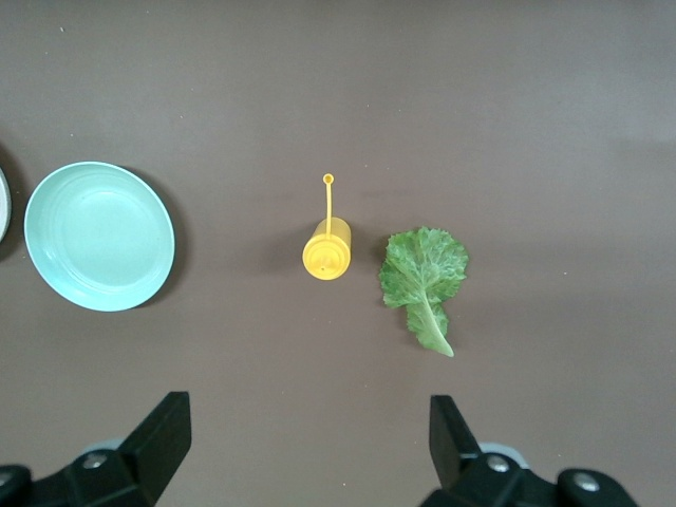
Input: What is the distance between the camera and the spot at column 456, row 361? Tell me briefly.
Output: Somewhere near 0.576 m.
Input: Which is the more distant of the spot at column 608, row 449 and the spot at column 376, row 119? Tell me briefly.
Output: The spot at column 608, row 449.
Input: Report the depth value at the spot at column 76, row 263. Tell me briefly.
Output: About 0.558 m from the camera.
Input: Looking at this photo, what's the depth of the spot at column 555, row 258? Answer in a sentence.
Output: Its depth is about 0.541 m.
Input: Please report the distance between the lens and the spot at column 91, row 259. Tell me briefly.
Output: Around 0.557 m.
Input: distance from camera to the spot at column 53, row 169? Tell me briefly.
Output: 0.540 m, roughly.
